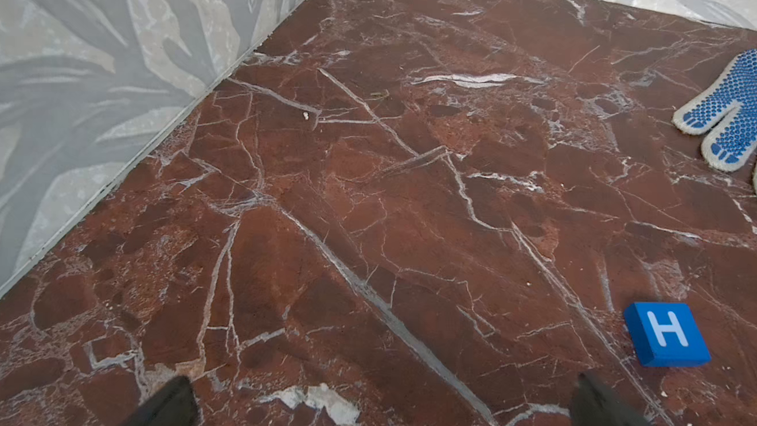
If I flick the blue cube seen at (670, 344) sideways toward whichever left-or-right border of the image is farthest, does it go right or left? left
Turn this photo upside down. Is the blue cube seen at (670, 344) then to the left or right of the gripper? left
